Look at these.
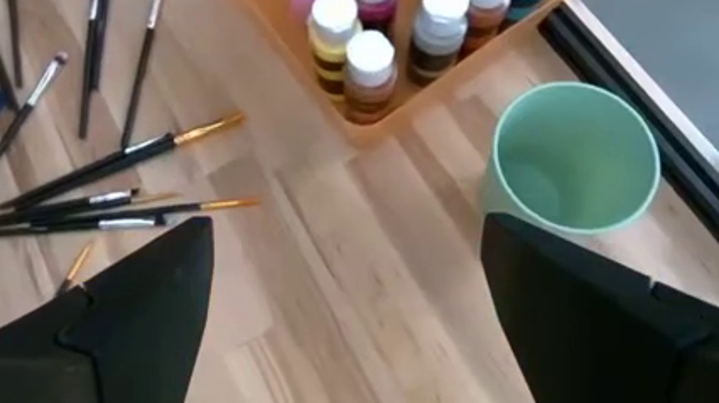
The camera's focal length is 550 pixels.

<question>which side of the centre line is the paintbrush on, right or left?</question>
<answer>Left</answer>
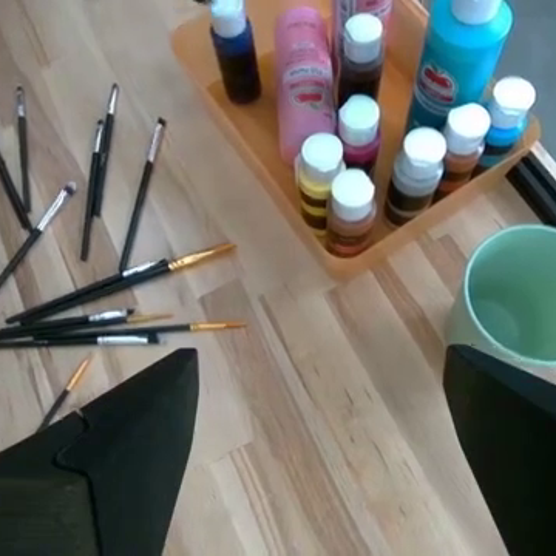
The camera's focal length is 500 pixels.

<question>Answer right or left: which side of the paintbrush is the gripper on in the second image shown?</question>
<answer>Right</answer>
